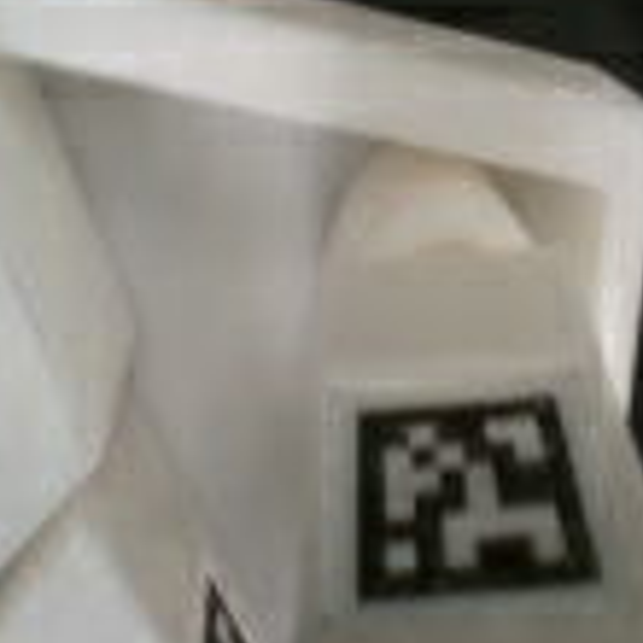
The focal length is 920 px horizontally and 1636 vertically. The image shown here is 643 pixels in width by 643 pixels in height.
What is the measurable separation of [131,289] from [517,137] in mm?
66

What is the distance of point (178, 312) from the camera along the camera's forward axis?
0.15 meters

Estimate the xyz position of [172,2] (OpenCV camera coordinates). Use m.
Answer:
(-0.018, -0.022, 0.116)

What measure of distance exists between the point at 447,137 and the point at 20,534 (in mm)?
59

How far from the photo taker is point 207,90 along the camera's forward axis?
11.7 centimetres

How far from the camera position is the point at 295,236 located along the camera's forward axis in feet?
0.49

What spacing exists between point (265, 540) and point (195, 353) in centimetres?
2.1

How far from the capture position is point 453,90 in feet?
0.37

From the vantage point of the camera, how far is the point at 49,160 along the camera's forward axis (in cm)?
13.7

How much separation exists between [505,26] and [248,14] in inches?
1.88

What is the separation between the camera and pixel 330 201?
0.483ft

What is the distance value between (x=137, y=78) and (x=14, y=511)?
3.3 centimetres

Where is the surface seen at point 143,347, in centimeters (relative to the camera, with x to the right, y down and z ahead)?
(-2.8, 0.2, 15.0)

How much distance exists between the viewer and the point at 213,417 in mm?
152

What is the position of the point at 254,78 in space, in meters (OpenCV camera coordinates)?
(-0.008, -0.017, 0.116)

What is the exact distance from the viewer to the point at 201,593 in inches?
5.55

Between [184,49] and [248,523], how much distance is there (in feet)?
0.18

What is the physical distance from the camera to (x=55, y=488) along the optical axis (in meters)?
0.12
